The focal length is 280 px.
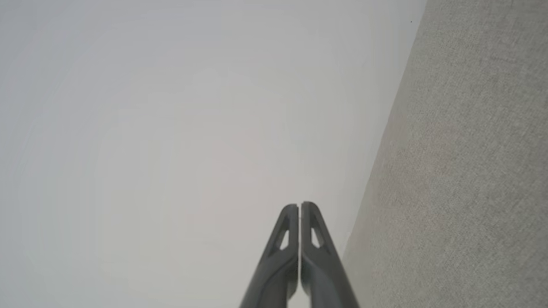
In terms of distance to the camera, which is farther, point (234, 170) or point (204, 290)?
point (204, 290)

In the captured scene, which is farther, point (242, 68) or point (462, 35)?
point (242, 68)

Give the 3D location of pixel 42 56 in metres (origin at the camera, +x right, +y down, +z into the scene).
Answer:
(-0.435, -0.184, 0.557)

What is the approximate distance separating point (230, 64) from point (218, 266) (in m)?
0.542

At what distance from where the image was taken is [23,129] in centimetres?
62.6

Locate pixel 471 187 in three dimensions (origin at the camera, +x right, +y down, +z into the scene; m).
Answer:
(0.145, 0.024, 0.197)

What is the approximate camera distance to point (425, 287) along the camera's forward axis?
0.778 feet

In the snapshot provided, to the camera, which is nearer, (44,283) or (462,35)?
(462,35)

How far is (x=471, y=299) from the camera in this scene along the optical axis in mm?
182

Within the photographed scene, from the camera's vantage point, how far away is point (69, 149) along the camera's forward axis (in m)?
0.643

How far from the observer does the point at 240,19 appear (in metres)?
0.529

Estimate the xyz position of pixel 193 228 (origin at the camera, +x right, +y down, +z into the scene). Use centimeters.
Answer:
(-20.5, 19.1, 73.4)

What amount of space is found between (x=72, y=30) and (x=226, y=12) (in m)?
0.283

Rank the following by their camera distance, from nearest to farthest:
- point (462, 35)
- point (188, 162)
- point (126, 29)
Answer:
1. point (462, 35)
2. point (126, 29)
3. point (188, 162)

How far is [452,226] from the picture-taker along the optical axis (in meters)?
0.212

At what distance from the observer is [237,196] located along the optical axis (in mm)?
693

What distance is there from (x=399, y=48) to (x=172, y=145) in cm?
50.2

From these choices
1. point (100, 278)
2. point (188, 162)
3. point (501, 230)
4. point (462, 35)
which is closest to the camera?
point (501, 230)

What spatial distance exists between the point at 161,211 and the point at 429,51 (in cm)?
65.6

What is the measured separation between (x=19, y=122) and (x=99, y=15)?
0.304 m

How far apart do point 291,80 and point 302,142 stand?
0.137m

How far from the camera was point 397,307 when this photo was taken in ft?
0.921

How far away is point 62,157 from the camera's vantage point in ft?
2.142
